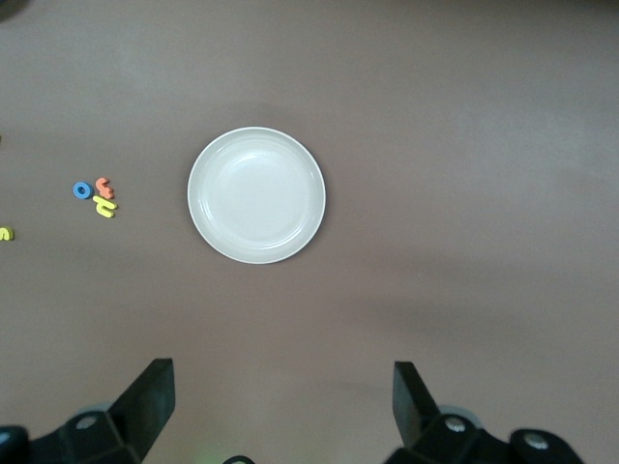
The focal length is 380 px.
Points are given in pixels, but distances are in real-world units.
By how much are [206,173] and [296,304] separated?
9.66 inches

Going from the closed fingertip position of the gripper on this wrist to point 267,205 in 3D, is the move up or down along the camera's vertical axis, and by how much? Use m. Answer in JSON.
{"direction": "up", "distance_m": 0.102}

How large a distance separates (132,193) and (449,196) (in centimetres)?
48.0

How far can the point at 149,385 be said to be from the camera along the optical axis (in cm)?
12.7

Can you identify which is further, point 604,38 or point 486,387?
point 486,387

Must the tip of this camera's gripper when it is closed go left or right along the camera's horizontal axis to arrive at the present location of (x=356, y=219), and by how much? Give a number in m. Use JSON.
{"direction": "right", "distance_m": 0.079}

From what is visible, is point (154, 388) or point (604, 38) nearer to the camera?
point (154, 388)

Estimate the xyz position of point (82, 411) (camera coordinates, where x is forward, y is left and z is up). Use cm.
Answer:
(63.6, 39.3, -30.5)

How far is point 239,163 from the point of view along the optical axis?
0.549 metres

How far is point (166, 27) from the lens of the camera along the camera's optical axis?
1.695 ft

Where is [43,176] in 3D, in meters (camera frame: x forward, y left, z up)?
(0.556, 0.404, 0.086)

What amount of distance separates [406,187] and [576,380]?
44.5 cm

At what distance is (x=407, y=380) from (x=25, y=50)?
2.170 ft

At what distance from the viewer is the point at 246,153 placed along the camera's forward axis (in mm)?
545

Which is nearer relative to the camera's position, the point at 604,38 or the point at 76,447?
the point at 76,447

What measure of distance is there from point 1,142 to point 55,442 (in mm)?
619

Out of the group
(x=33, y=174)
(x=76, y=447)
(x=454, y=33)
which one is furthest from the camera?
(x=33, y=174)

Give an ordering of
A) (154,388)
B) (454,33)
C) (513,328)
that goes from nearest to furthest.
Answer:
(154,388), (454,33), (513,328)

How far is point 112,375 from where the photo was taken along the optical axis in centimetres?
62.3

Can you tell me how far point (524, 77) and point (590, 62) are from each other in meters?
0.094

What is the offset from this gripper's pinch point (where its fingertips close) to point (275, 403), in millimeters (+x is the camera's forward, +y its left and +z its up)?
(470, 52, -230)

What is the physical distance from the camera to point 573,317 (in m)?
0.606

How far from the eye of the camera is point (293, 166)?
0.548 meters

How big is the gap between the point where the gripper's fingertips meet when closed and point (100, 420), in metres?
0.076

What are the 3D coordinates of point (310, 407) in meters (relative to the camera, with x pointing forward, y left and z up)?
(0.635, 0.002, -0.296)

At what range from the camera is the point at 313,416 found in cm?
63.8

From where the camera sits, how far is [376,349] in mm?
614
